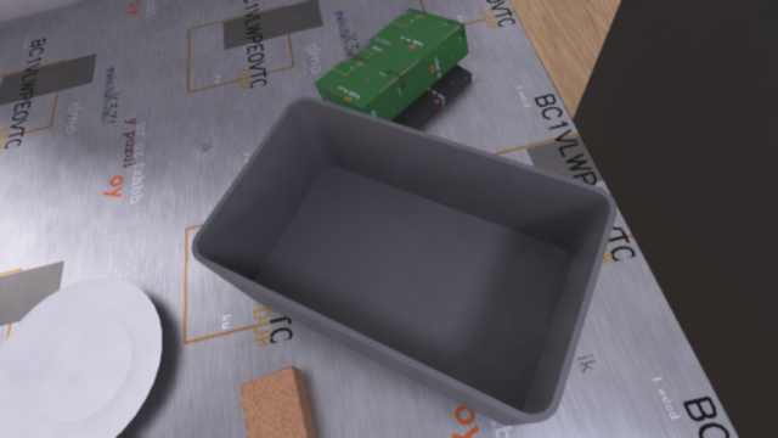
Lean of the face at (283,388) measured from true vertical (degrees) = 90 degrees
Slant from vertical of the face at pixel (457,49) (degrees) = 14 degrees
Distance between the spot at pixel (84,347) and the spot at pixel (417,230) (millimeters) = 302 millimetres
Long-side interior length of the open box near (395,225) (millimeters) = 240 millimetres
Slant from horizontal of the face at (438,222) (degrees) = 0 degrees
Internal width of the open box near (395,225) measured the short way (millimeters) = 143 millimetres
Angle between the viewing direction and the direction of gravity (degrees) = 27 degrees
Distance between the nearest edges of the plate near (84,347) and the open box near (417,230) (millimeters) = 73 millimetres
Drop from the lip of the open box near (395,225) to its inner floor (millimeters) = 93 millimetres
